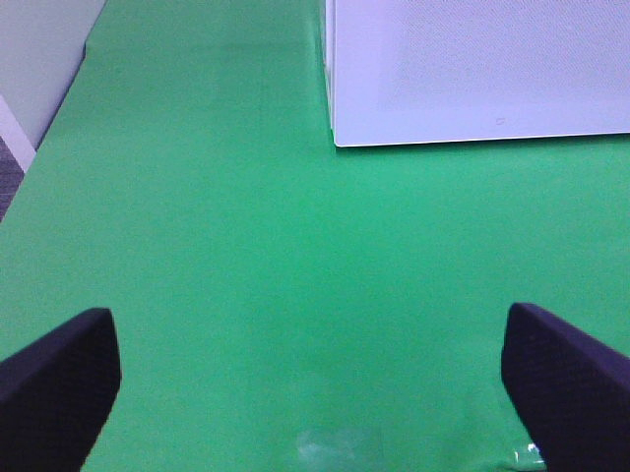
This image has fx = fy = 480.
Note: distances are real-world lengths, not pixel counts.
the spot at 40,80 → the spot at 64,262 length: 307 mm
estimated depth of the spot at 40,80: 643 mm
real distance the spot at 164,309 to the spot at 149,214: 122 mm
the spot at 64,262 camera range: 468 mm
real distance the spot at 279,378 to the spot at 473,43: 348 mm
viewer distance to the spot at 15,80: 592 mm
closest between the spot at 279,378 and the spot at 473,43: The spot at 279,378
farther from camera (the spot at 164,309 vs the spot at 149,214): The spot at 149,214
